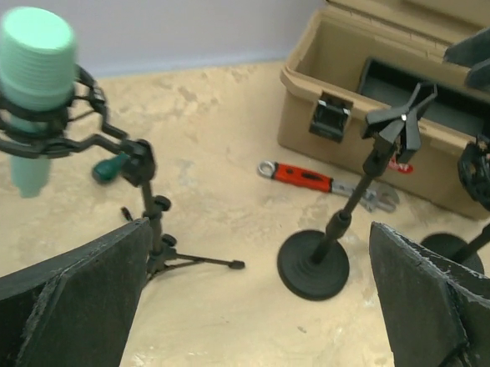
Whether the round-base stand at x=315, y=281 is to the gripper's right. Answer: yep
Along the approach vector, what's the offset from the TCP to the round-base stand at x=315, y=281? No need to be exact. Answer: Estimated 0.14 m.
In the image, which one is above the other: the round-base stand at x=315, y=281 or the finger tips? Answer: The finger tips appear above the round-base stand at x=315, y=281 in the image.
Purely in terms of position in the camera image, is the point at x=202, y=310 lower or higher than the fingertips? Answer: In the camera image, the point at x=202, y=310 appears lower than the fingertips.
